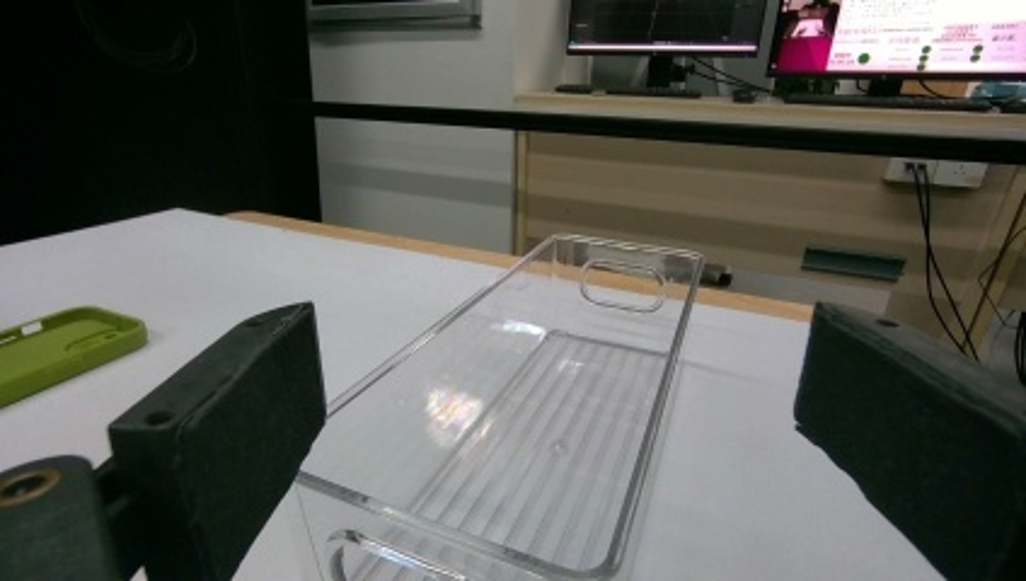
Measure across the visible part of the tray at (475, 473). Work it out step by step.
True span ≈ 10.0 cm
Edge pixels: (361, 382), (656, 447)
Span in the image = √((656 - 361)² + (447 - 382)²) = 302 px
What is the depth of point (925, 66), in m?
1.373
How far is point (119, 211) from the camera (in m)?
1.357
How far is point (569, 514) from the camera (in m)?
0.223
